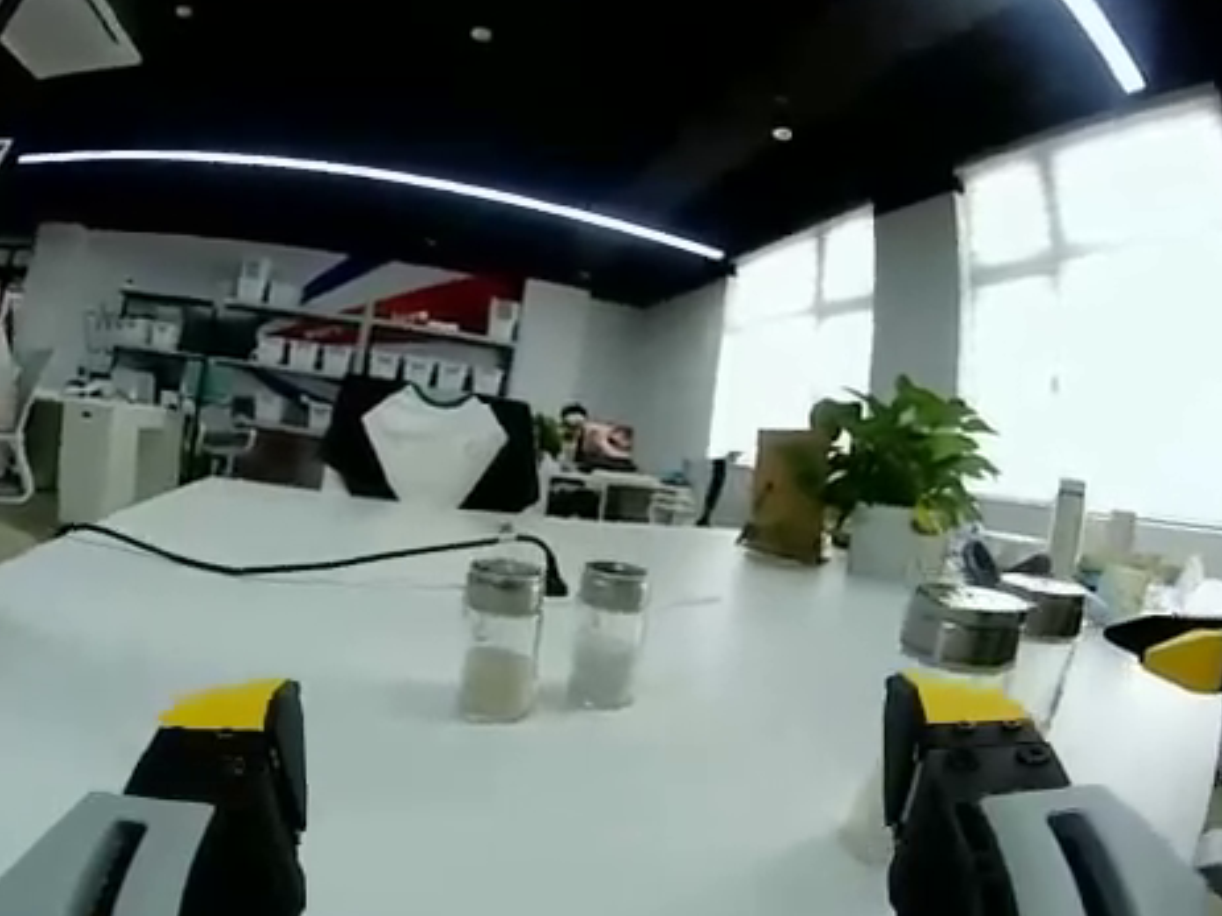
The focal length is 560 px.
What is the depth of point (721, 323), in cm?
450.6
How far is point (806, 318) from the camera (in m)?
3.617
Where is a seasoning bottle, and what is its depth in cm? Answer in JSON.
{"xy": [502, 589], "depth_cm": 29.3}
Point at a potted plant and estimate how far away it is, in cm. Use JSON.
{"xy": [906, 458], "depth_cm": 84.5}
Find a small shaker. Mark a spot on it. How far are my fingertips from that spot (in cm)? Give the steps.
Where the fingertips would meet: at (588, 658), depth ≈ 12.4 cm
Small shaker: at (613, 589), depth ≈ 33.1 cm
Forward = object depth - fingertip depth = 33.1 - 12.4 = 20.7 cm
Right of the fingertips ≈ 1.1 cm
Down from the fingertips ≈ 3.9 cm
Total distance = √(forward² + right² + down²) = √(20.7² + 1.1² + 3.9²) = 21.1 cm
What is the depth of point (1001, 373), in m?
2.168
